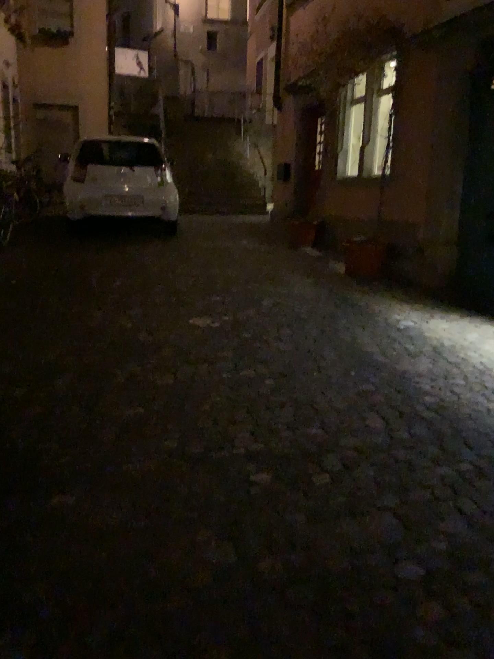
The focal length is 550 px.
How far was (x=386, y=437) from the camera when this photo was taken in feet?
8.77

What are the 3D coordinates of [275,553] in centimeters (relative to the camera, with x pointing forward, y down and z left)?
(189, 80, -10)

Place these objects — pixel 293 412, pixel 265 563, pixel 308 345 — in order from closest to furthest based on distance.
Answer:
pixel 265 563 → pixel 293 412 → pixel 308 345

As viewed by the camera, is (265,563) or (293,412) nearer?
(265,563)

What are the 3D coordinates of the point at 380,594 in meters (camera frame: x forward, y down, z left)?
(1.70, 0.85, -0.42)

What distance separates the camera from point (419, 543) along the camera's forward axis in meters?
1.93

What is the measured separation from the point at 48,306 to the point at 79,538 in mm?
2962

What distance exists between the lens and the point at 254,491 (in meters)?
2.24

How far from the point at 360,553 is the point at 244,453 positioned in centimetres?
78

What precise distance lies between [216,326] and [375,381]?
1406mm

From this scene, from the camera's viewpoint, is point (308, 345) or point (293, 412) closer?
point (293, 412)

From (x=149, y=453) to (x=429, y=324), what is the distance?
2777 mm

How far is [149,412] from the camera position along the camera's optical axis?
2920 millimetres

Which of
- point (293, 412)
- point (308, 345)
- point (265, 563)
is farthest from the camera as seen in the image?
point (308, 345)

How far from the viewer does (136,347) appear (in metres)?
3.80

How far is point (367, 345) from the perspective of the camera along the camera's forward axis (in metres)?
3.95

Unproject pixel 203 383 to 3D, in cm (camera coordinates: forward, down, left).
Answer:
(327, 37, 26)

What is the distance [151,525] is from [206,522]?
201 mm

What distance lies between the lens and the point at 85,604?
1.69 metres

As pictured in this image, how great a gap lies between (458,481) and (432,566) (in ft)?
1.89

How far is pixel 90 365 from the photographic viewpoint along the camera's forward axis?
11.4 ft

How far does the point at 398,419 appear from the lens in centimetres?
286
